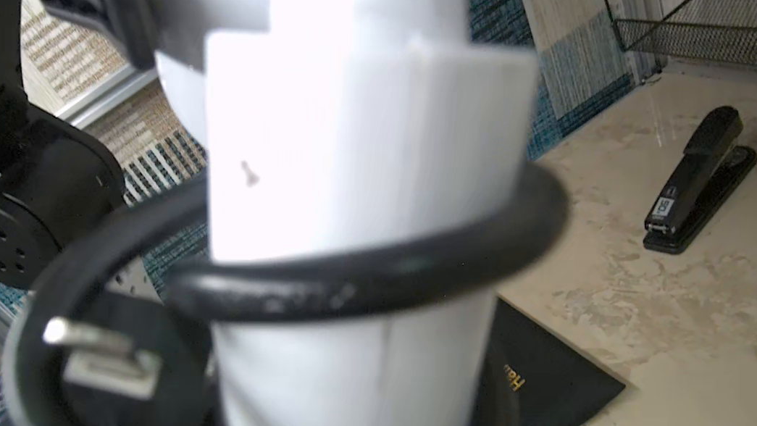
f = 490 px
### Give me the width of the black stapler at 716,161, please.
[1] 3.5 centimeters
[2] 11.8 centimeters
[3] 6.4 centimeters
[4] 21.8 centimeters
[3]

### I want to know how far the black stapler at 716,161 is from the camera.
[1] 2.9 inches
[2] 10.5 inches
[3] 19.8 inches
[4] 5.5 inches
[3]

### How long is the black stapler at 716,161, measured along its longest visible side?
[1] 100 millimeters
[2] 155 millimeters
[2]

